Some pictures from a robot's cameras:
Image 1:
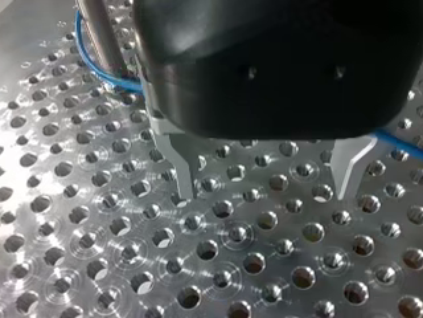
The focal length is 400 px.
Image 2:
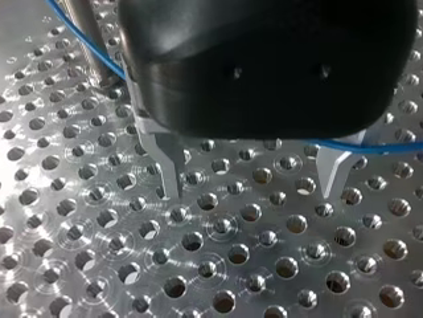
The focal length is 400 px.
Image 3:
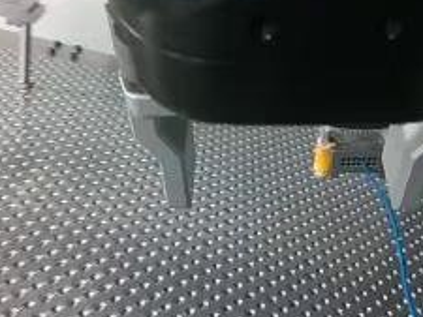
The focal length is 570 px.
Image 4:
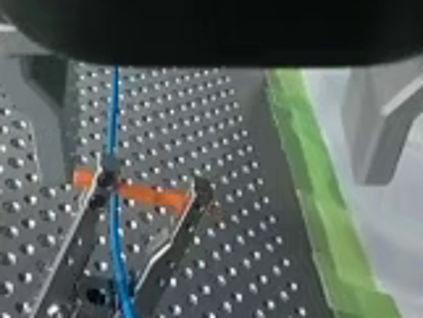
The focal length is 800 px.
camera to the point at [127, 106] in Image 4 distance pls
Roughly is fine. Looks like 57cm.
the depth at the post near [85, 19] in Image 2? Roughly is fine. The post near [85, 19] in Image 2 sits about 19cm away.
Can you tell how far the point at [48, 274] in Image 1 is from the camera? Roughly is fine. It's 17cm away.
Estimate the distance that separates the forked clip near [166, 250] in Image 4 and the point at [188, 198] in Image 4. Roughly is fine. Just about 2cm.
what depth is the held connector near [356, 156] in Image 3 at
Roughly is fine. Its depth is about 44cm.
